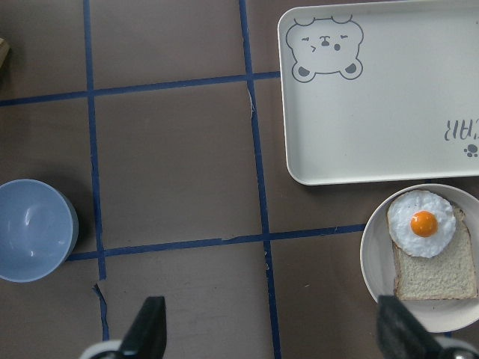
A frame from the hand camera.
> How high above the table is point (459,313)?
Point (459,313) is 16 millimetres above the table.
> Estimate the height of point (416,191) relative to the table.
Measured up from the table, point (416,191) is at 23 millimetres.
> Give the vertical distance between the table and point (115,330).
Relative to the table, the height of point (115,330) is 0 millimetres.
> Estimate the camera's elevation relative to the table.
The camera is 504 millimetres above the table.
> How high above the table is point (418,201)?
Relative to the table, the height of point (418,201) is 25 millimetres.
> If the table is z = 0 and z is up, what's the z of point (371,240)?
Measured up from the table, point (371,240) is at 15 millimetres.
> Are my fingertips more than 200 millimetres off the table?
yes
